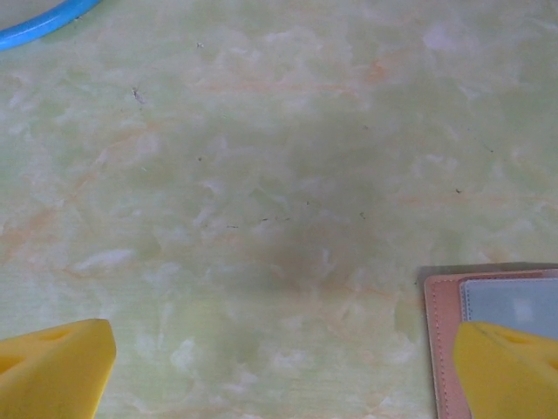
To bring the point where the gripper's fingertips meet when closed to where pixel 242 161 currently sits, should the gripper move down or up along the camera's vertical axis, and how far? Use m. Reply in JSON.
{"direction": "up", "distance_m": 0.055}

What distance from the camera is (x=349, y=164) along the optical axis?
182 millimetres

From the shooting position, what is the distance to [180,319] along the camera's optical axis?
0.168 m

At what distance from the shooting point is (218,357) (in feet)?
0.544

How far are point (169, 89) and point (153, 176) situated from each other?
50 millimetres

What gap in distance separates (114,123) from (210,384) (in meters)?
0.144

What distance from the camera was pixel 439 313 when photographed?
0.169 m

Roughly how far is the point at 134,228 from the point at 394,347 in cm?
14.3

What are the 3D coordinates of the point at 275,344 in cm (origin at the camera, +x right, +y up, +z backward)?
(-0.2, -6.6, -16.7)

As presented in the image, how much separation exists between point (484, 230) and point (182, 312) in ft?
0.525

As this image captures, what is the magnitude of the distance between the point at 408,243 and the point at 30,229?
0.639ft

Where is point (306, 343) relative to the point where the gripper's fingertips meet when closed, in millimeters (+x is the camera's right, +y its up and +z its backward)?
(12, -36, -72)

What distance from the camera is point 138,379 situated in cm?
16.4

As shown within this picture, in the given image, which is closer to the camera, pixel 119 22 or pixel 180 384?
pixel 180 384

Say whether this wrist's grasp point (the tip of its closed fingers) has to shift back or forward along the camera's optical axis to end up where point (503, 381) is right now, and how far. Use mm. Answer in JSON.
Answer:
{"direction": "back", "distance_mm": 20}

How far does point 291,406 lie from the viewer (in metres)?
0.162

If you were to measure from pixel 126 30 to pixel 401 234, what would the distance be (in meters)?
0.190

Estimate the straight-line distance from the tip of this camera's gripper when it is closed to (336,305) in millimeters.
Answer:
82

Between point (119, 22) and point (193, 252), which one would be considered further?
point (119, 22)

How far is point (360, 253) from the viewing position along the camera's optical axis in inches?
6.87

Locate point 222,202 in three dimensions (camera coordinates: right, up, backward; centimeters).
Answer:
(-2.9, 0.3, -17.8)

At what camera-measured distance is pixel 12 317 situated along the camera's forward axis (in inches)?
6.60

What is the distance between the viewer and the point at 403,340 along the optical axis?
0.168 metres

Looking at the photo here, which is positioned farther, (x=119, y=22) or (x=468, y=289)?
(x=119, y=22)

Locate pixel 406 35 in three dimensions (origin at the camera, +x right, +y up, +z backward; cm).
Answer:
(7.3, 10.0, -19.5)
